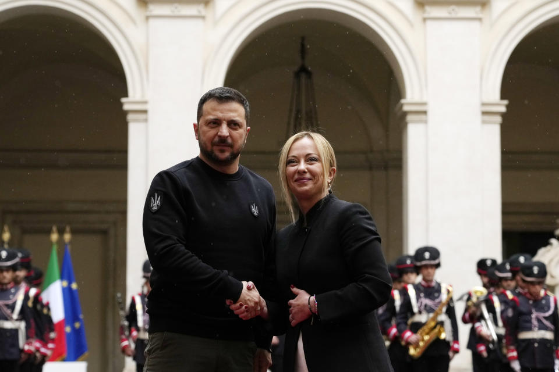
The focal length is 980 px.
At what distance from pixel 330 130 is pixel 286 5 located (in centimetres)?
595

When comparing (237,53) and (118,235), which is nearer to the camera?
(237,53)

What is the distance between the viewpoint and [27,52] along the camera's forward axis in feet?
61.9

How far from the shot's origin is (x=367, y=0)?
47.9ft

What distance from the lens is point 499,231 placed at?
1436cm

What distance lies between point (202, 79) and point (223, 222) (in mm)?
10331

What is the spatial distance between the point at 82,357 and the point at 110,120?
21.9 feet

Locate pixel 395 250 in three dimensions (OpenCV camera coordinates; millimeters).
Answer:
(2323, 1293, 19656)

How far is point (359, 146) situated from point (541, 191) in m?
3.81

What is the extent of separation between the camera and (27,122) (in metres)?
19.9

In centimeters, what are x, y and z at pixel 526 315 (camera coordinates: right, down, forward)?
(285, 150, 1129)

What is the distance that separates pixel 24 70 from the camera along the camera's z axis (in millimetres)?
19594

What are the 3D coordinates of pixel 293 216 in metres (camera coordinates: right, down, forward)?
(0.06, 0.14, 4.43)

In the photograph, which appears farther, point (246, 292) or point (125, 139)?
point (125, 139)

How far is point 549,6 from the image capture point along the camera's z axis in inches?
579

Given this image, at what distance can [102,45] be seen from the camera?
60.0 feet

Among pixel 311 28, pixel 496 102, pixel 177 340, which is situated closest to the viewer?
pixel 177 340

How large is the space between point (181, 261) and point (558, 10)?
39.4 feet

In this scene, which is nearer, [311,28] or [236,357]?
[236,357]

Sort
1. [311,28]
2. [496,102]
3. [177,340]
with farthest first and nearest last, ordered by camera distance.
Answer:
1. [311,28]
2. [496,102]
3. [177,340]

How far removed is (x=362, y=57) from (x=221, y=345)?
15442 millimetres

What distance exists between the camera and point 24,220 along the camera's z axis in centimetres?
1966

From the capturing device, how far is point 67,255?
15.2m
